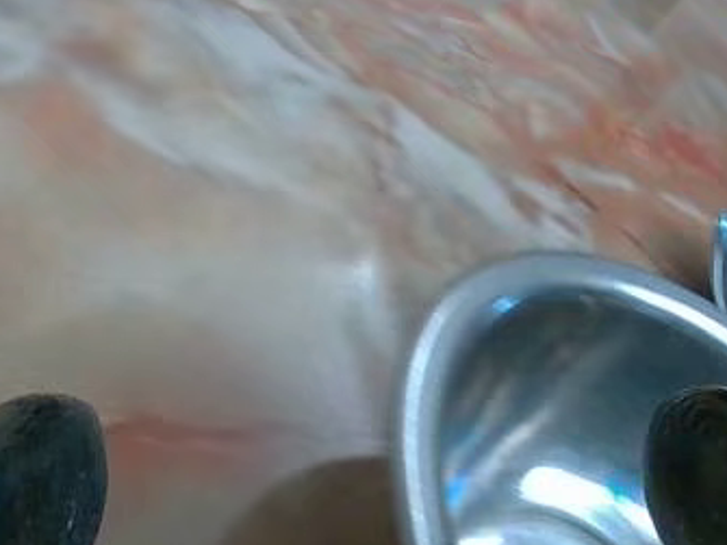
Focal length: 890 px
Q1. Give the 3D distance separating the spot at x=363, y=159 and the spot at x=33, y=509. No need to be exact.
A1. Around 7 in, point to point.

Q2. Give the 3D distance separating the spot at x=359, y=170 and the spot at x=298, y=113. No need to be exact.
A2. Around 1 in, point to point.

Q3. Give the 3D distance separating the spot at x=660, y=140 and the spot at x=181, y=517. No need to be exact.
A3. Around 11 in, point to point.

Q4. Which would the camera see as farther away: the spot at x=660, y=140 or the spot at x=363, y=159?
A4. The spot at x=660, y=140 sits farther back.

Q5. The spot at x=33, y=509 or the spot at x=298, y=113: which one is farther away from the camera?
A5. The spot at x=298, y=113 is further.

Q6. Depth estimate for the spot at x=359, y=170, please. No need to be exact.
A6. 9 in from the camera.

